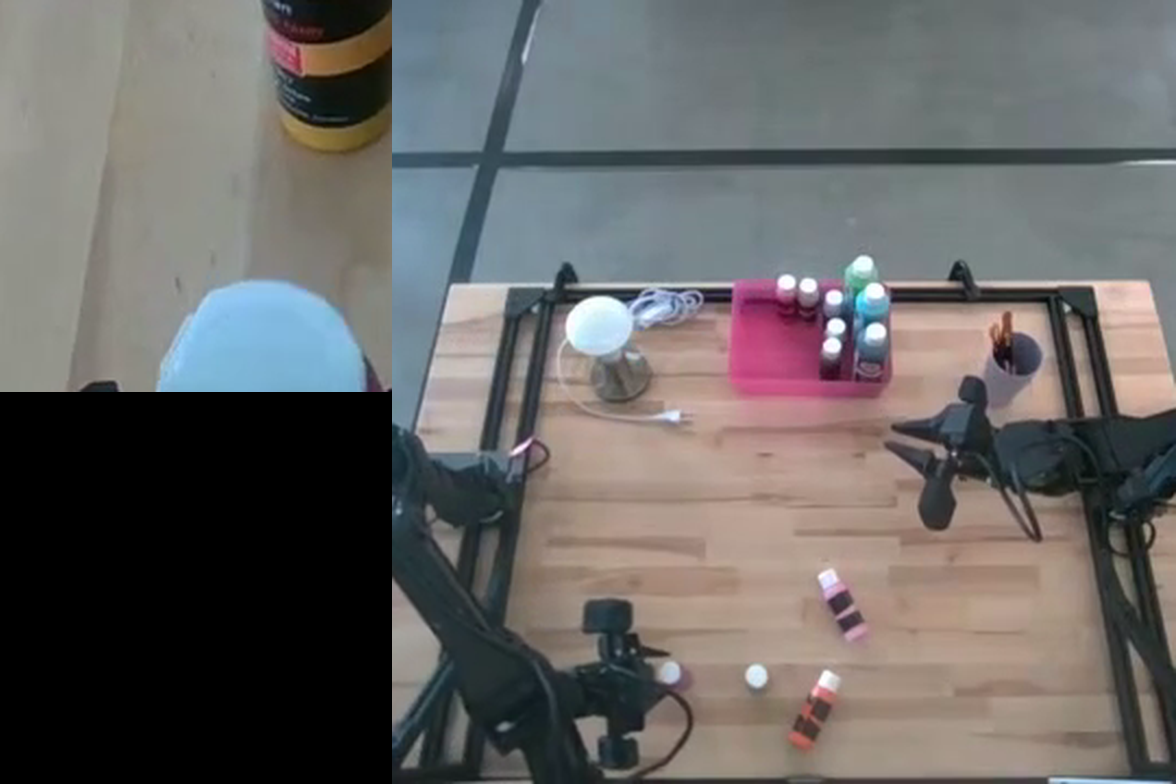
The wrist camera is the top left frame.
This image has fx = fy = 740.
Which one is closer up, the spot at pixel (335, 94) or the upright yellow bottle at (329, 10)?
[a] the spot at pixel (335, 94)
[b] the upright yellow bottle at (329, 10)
[b] the upright yellow bottle at (329, 10)
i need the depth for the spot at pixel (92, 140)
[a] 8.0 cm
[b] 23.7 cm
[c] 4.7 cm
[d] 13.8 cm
[b] 23.7 cm
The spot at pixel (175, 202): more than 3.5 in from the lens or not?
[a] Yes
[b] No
[a] Yes
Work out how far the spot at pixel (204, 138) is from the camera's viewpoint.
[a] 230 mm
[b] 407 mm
[a] 230 mm
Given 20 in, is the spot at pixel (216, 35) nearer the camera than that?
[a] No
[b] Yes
[b] Yes
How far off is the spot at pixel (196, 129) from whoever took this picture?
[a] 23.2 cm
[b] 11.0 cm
[a] 23.2 cm
